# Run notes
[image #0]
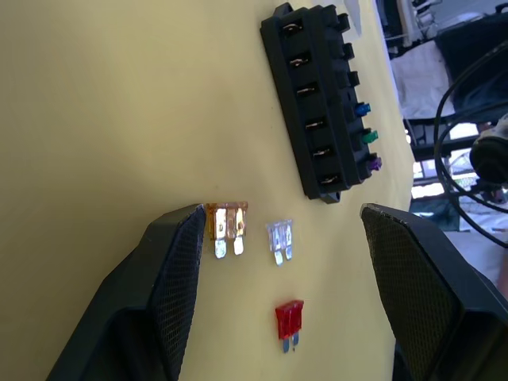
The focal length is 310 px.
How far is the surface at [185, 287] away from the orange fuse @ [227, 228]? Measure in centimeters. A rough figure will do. 4
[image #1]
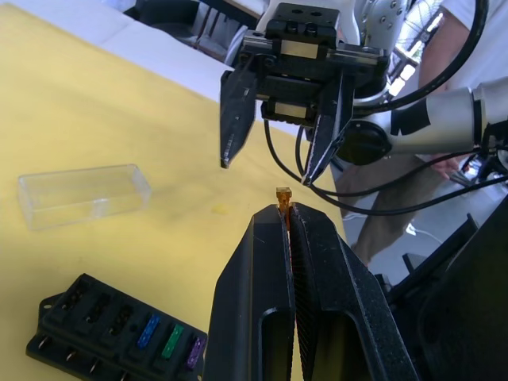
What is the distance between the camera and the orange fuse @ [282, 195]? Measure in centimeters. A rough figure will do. 10
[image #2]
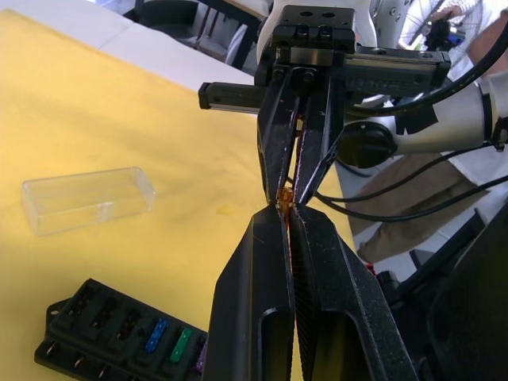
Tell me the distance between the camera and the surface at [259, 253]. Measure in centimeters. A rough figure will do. 7
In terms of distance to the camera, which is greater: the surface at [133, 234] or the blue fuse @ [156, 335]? surface at [133, 234]
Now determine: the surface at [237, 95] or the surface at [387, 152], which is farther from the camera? surface at [387, 152]
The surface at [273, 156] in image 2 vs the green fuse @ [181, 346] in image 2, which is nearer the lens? surface at [273, 156] in image 2
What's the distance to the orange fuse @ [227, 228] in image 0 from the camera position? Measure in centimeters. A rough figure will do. 11
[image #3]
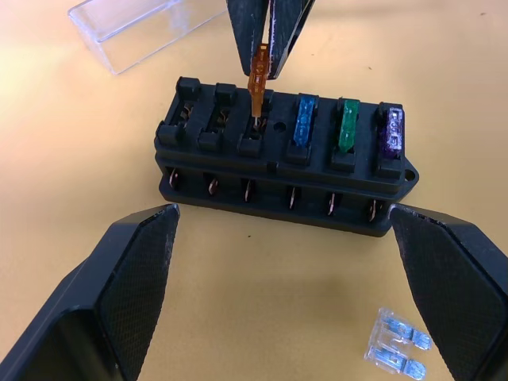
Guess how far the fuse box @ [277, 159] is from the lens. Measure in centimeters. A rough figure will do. 11
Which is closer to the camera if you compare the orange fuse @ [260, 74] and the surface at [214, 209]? orange fuse @ [260, 74]
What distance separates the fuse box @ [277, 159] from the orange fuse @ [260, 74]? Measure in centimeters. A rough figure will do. 3
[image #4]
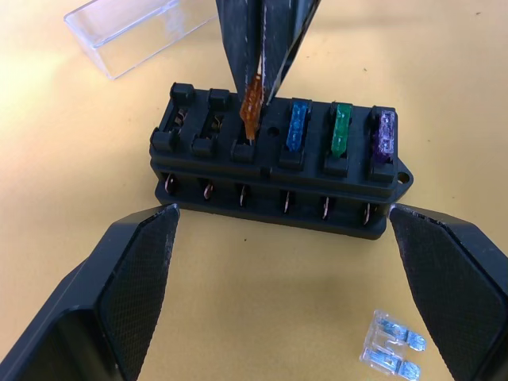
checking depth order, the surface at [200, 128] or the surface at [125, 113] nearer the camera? surface at [200, 128]
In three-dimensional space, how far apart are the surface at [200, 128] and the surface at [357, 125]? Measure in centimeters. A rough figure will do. 6
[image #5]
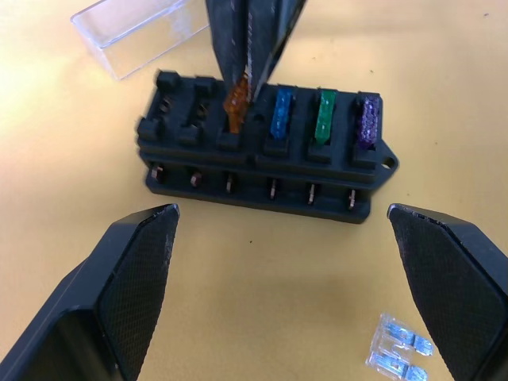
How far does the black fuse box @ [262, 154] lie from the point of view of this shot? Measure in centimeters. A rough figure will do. 12
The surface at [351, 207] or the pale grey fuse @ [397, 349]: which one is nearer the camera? pale grey fuse @ [397, 349]
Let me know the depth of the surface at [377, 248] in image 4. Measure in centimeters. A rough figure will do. 12
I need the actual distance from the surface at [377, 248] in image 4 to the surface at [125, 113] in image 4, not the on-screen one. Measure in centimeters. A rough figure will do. 14
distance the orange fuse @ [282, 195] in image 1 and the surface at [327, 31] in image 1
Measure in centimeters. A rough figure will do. 11
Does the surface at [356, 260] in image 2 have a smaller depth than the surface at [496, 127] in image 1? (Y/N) Y.
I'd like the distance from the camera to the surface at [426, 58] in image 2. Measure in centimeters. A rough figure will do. 15
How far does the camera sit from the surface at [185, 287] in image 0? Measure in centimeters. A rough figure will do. 7
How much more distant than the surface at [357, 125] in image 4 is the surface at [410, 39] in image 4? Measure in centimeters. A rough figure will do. 5
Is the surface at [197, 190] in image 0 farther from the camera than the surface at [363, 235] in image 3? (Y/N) N.
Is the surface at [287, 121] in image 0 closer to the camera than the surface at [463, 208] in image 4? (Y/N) N.
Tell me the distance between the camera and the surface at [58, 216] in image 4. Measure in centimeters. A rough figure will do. 14
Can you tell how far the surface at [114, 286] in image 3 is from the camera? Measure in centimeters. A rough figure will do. 6
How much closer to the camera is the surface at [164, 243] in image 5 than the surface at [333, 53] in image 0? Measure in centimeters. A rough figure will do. 7
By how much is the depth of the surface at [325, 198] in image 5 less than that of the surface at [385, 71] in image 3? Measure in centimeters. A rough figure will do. 4
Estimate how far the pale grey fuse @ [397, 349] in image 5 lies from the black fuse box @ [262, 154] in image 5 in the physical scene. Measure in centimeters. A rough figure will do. 8
